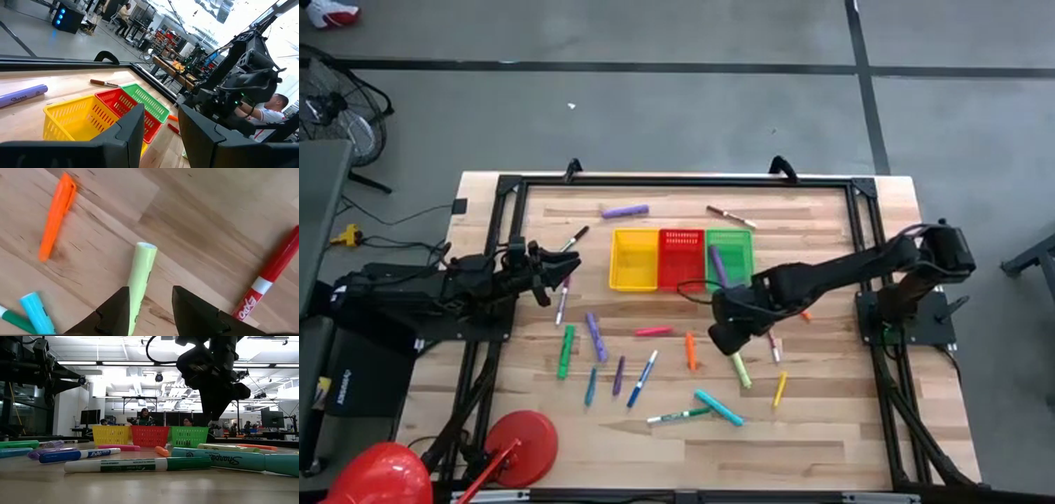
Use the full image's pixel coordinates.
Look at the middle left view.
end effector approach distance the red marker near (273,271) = 42 millimeters
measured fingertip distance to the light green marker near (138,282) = 61 millimeters
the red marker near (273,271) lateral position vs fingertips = 100 millimeters right
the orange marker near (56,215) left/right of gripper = Left
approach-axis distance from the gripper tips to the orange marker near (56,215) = 81 millimeters
